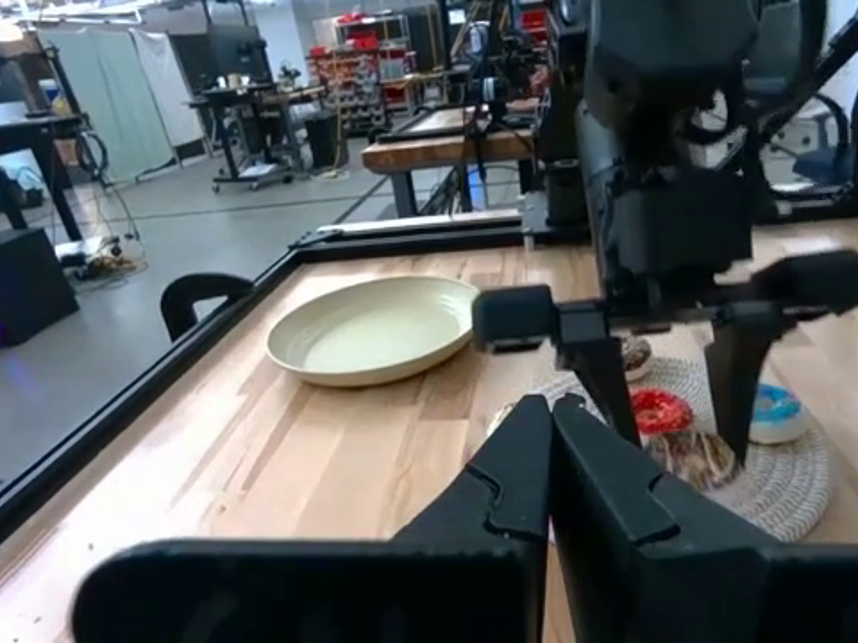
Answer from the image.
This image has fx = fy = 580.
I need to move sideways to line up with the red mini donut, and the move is 3.5 inches right.
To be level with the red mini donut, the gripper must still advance 8.8 inches.
